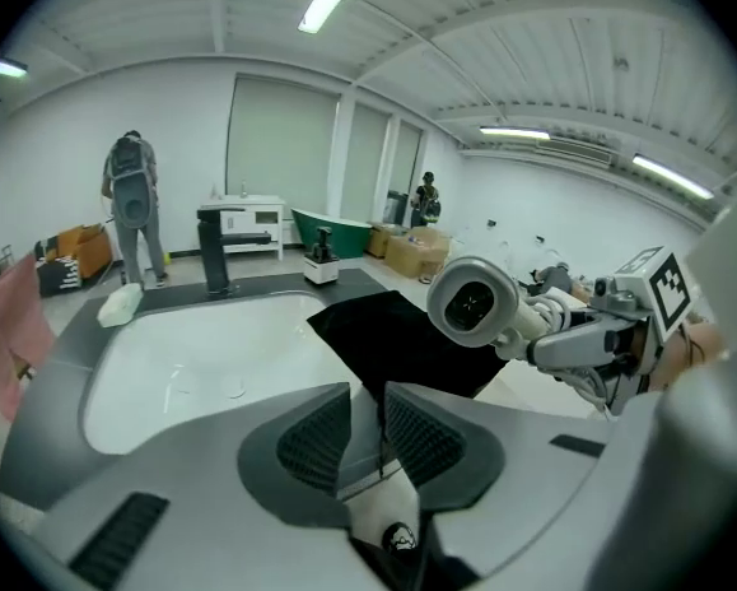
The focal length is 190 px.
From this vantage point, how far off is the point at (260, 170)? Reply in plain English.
The point at (260, 170) sits about 7.4 feet away.
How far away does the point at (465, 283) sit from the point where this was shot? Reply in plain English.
0.4 feet, roughly.
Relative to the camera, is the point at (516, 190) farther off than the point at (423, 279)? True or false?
true
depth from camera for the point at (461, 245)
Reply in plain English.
That's 13.3 feet.
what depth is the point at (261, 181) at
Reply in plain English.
Maybe 7.7 feet.
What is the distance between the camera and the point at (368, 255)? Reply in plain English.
Maybe 10.5 feet.
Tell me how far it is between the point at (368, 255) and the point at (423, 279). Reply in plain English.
I get 3.5 feet.
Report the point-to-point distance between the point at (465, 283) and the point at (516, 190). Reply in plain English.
Best guess: 15.7 feet.
